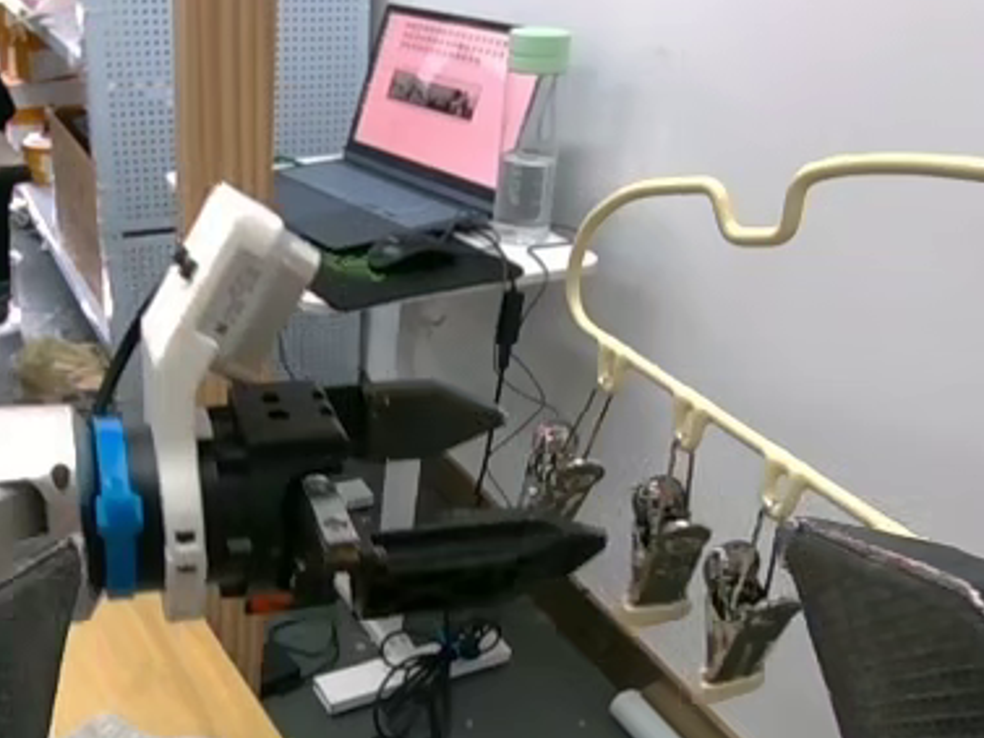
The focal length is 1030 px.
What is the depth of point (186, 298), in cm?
26.7
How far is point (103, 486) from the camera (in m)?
0.271
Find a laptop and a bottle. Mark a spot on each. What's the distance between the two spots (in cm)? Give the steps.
Laptop: at (418, 74), depth ~ 148.9 cm
Bottle: at (536, 48), depth ~ 125.1 cm
Gap across the image ~ 13.9 cm
Depth gap = 148.9 - 125.1 = 23.8 cm
Distance = sqrt(gap across the image**2 + depth gap**2) = sqrt(13.9**2 + 23.8**2) = 27.6 cm
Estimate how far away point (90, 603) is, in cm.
28.4
